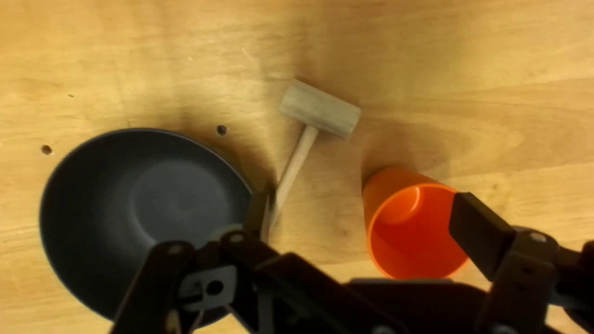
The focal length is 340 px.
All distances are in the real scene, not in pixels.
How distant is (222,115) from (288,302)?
234 mm

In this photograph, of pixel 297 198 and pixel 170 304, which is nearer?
pixel 170 304

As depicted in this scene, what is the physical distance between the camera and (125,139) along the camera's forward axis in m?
0.25

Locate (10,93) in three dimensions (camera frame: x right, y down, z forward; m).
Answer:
(-0.247, -0.065, 0.292)

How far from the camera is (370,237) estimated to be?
0.807 feet

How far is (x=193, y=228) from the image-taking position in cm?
32.4

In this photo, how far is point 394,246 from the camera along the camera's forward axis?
28.8 cm

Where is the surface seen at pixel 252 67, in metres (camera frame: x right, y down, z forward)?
(-0.039, -0.085, 0.284)

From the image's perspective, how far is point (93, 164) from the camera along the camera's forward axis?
267 millimetres

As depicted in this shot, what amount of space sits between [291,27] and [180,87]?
0.10 meters

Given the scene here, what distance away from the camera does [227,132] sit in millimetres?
300

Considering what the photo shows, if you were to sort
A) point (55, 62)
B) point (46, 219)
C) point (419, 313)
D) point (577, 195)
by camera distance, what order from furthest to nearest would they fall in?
point (577, 195), point (55, 62), point (46, 219), point (419, 313)

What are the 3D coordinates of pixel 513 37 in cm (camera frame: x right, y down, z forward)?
(17.3, -10.6, 27.6)

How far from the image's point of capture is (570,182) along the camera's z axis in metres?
0.31

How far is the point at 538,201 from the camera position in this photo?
314 millimetres

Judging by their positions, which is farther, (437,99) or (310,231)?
(310,231)

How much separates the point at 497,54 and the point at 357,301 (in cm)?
28.0

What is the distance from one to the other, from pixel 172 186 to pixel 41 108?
128mm

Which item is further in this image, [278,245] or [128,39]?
[278,245]

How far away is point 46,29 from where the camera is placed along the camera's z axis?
278mm

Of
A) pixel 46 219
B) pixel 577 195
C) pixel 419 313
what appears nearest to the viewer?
pixel 419 313

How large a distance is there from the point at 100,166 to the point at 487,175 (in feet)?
1.09

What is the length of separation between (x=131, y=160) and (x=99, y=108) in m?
0.05
